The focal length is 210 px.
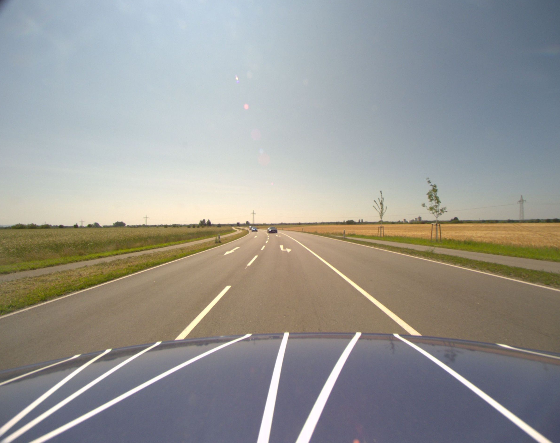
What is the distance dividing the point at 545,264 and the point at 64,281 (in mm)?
19681

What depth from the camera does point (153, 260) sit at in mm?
12204

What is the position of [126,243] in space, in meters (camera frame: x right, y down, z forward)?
(-13.91, 1.98, 19.84)

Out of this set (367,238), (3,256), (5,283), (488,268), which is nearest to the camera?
(488,268)

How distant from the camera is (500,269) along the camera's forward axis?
23.7 feet

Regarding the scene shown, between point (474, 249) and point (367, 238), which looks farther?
point (367, 238)

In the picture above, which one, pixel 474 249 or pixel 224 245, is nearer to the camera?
pixel 474 249

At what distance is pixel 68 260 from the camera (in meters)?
13.1

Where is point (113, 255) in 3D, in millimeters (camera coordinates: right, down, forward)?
(-11798, 2399, 15518)

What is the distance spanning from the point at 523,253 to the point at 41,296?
21414mm

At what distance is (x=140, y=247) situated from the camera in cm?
2070

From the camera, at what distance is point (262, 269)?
8.29m

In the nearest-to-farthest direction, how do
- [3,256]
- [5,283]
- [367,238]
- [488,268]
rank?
[488,268] → [5,283] → [3,256] → [367,238]

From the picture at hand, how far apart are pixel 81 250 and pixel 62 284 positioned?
1049 centimetres

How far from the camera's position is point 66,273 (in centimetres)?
934

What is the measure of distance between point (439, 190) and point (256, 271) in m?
19.1

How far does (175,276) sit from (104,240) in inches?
631

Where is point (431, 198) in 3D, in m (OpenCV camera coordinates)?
(14.02, -2.14, 19.18)

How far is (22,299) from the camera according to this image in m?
5.82

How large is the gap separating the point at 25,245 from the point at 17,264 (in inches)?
92.5

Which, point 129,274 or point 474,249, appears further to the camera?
point 474,249

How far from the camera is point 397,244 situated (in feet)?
63.1

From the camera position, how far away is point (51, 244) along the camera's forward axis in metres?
14.7
